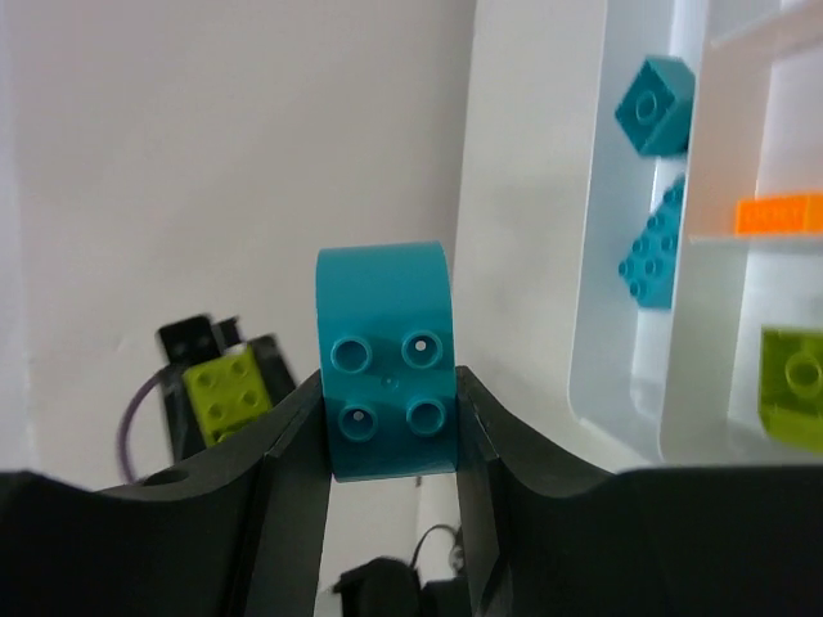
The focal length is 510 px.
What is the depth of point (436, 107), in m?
0.702
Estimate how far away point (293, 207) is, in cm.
68.4
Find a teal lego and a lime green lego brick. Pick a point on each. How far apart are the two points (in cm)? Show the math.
Teal lego: at (383, 296), depth ≈ 11.9 cm
Lime green lego brick: at (792, 352), depth ≈ 18.0 cm
Offset in the image plane ≈ 14.4 cm
Depth offset = 18.0 - 11.9 = 6.1 cm
Distance = √(offset in the image plane² + depth offset²) = √(14.4² + 6.1²) = 15.6 cm
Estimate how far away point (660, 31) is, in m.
0.271
